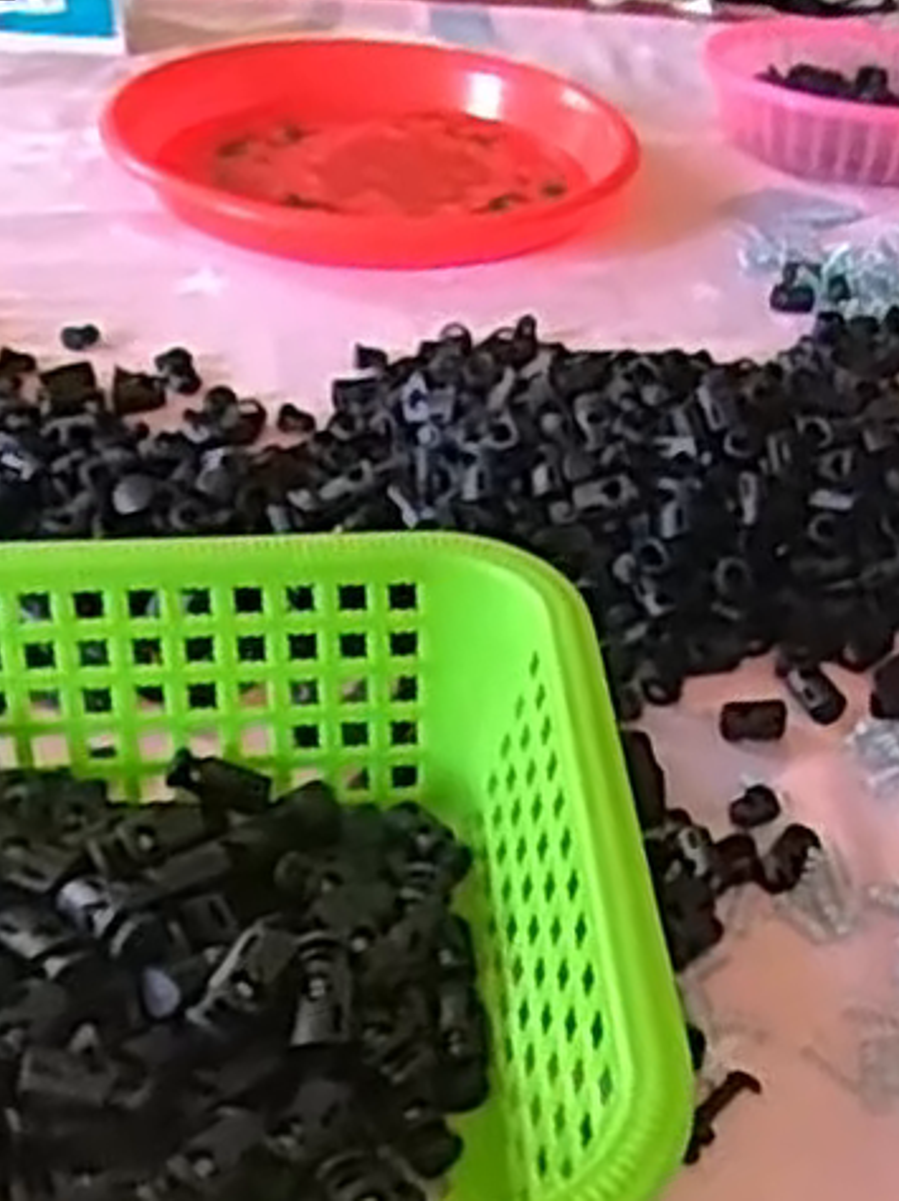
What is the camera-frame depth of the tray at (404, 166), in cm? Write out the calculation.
Opposite edges: (107, 149), (640, 149)
Physical span parallel to the image plane: about 27.4 cm
Apparent span = 640 - 107 = 533 px
Focal length: about 1660 px
Distance = focal length * physical span / apparent span = 1660 * 27.4 / 533 = 85.3 cm
